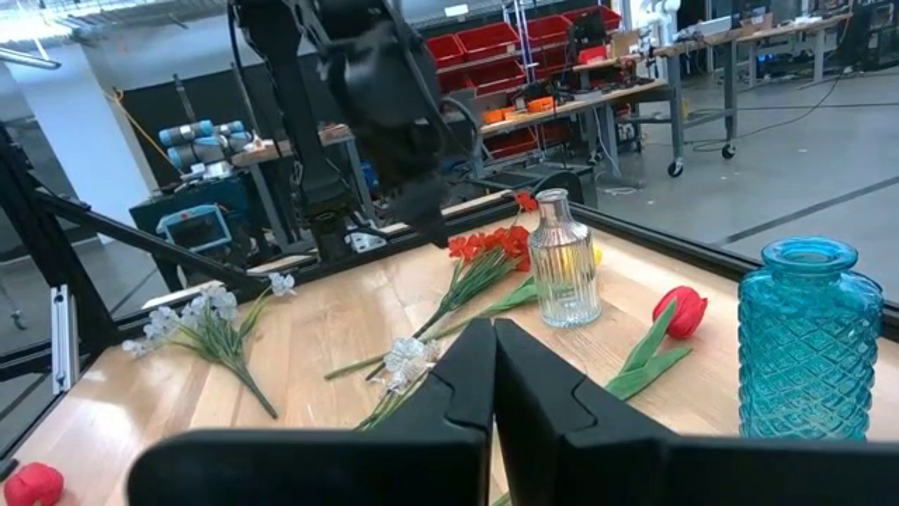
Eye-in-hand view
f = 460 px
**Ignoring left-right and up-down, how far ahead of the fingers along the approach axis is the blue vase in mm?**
81

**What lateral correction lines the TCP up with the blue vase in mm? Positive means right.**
146

